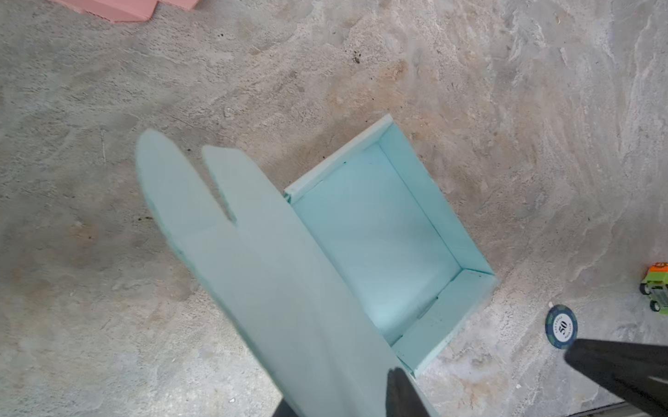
Along the camera's optical axis, how much farther is the toy car at column 667, row 292 than the teal paper box at column 376, row 240? [cm]
Answer:
5.4cm.
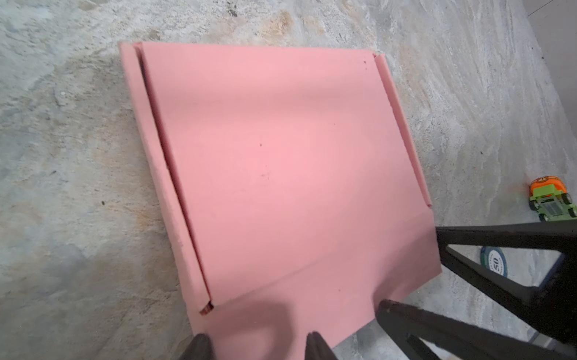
Along the camera's optical axis, how much farther is the round chip at column 495, row 261 than the spot at pixel column 213, row 243? [cm]
Answer:
18.1cm.
